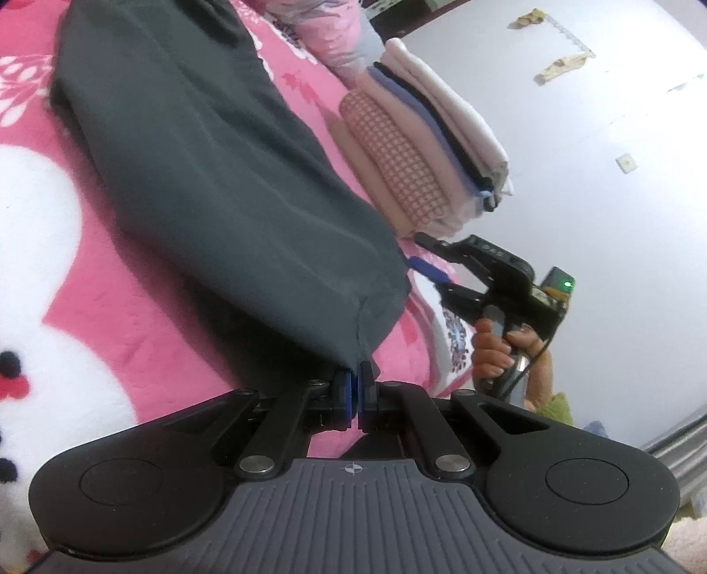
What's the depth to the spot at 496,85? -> 1.368 metres
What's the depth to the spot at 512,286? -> 0.311 metres
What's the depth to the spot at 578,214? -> 1.164 metres
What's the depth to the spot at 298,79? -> 0.427 metres
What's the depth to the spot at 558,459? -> 0.055 metres
